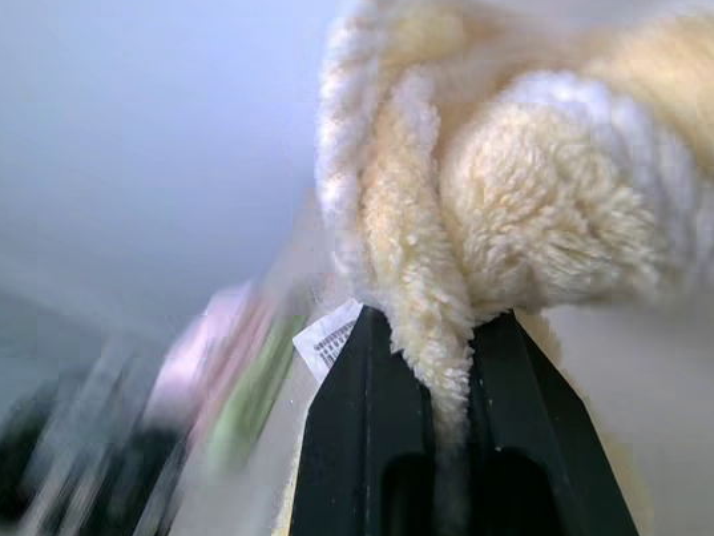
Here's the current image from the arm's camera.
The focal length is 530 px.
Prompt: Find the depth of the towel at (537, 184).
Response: Depth: 63 millimeters.

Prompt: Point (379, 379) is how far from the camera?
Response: It's 62 millimeters away.

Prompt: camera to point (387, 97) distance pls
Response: 77 millimeters from the camera.

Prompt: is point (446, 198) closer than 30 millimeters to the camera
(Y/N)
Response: N

